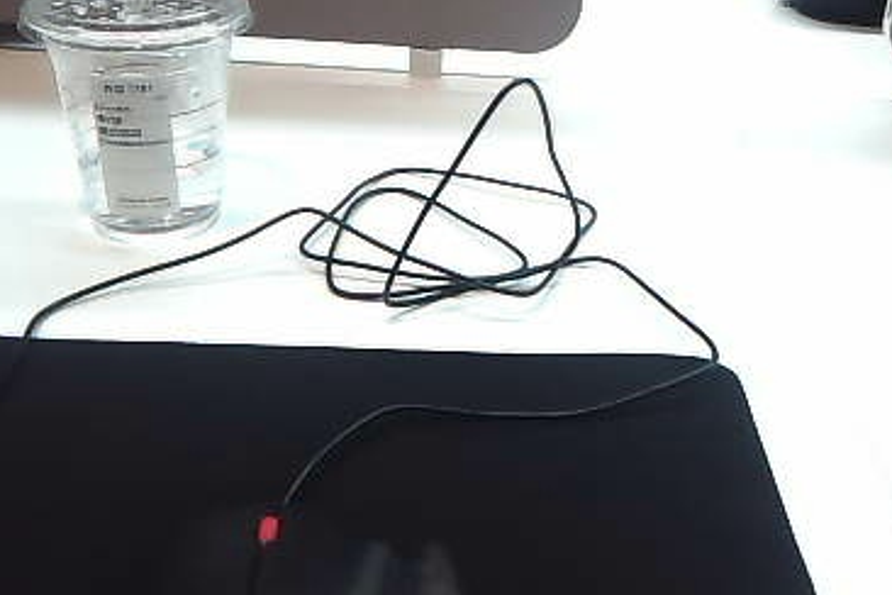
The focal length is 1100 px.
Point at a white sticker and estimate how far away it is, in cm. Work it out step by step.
Pixel: (127, 96)
Endpoints: (101, 145), (171, 140)
Size in the image = sqrt((171 - 101)^2 + (145 - 140)^2) = 70 px
Real size ≈ 3.0 cm
Depth = focal length * real size / size in the image = 1100 * 3.0 / 70 = 47.1 cm
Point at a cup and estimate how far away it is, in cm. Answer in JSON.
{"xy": [135, 32], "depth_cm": 46.6}
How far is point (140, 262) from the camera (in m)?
0.495
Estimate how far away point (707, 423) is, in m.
0.401
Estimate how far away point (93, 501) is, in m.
0.348
